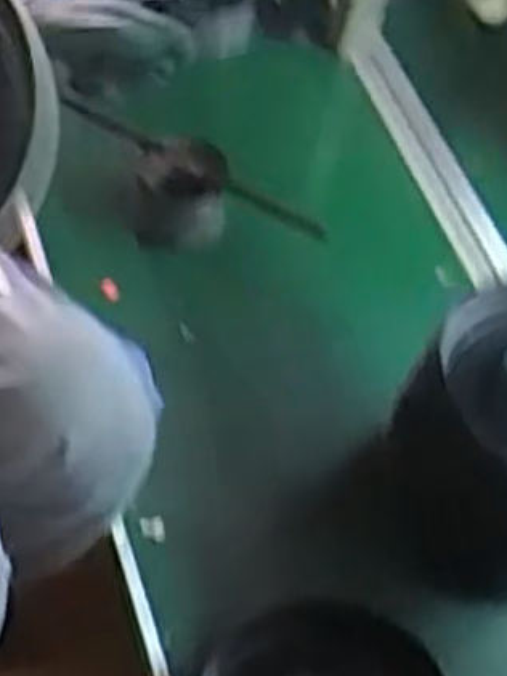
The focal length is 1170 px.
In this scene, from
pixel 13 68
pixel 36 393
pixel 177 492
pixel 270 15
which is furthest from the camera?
pixel 270 15

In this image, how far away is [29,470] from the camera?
0.689 m

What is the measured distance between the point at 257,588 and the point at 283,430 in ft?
0.380

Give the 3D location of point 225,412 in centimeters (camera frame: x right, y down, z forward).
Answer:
(-2.1, 5.4, 85.0)

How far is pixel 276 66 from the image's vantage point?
111.0cm

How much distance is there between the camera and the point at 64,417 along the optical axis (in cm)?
68.5

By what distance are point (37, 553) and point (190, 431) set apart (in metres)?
0.146

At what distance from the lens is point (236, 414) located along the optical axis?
2.784 feet

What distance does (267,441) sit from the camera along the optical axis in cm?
84.3

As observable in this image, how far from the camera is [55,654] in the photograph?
78.6cm

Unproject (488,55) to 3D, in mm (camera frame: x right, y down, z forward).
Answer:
(219, -266, 1134)

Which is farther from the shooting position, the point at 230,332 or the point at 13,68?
the point at 230,332

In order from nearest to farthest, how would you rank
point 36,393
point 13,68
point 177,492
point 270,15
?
point 13,68 → point 36,393 → point 177,492 → point 270,15

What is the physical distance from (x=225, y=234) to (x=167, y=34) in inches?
6.61

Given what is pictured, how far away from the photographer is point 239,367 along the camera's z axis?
0.858 m

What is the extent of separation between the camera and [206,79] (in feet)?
3.649

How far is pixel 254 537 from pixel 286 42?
492 mm

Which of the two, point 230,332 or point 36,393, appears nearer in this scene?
point 36,393

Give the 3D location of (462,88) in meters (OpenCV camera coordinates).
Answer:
(0.200, -0.241, 1.161)

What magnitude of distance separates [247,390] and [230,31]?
1.268 feet

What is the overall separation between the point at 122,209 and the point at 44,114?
17.05 inches

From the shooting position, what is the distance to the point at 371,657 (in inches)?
27.98

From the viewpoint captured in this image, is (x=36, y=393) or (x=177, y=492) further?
(x=177, y=492)
